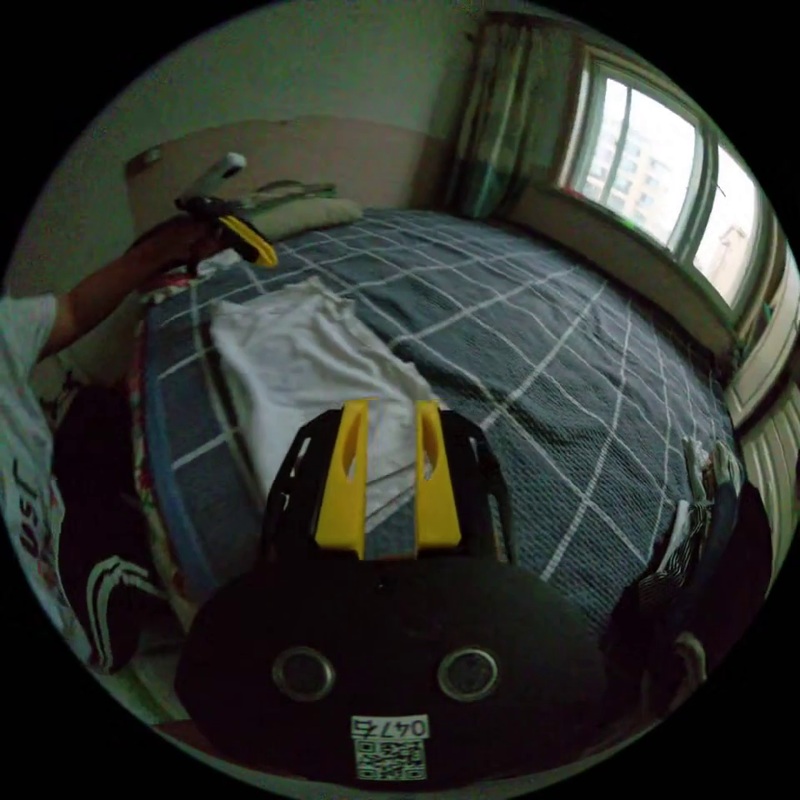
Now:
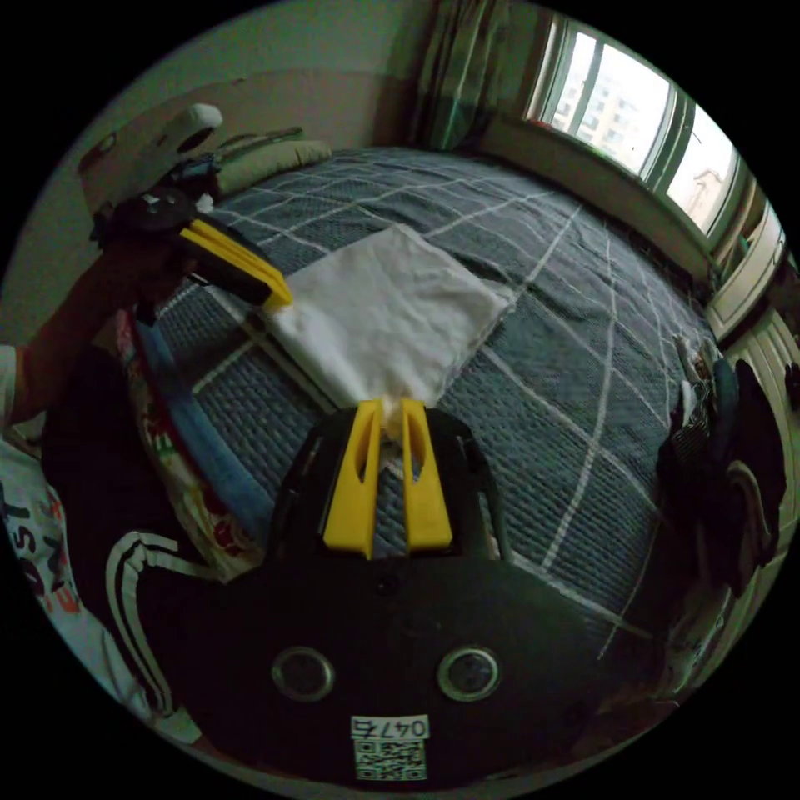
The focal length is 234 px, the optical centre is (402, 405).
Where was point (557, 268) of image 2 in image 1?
[558, 373]
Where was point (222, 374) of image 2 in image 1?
[198, 460]
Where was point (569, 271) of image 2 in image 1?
[572, 375]
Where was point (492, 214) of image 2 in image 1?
[500, 305]
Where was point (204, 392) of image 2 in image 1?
[181, 470]
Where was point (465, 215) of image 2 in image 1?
[467, 308]
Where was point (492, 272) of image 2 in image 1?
[471, 389]
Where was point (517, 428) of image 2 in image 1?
hidden
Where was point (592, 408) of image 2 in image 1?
[542, 555]
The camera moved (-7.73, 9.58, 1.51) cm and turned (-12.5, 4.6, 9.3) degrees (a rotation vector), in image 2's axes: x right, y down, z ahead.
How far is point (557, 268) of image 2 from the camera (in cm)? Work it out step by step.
In image 1: (558, 373)
Lens distortion: too large to triangulate
Estimated depth: about 39.5 cm
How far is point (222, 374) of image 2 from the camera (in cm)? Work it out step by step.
In image 1: (198, 460)
Lens distortion: too large to triangulate
Estimated depth: about 20.3 cm
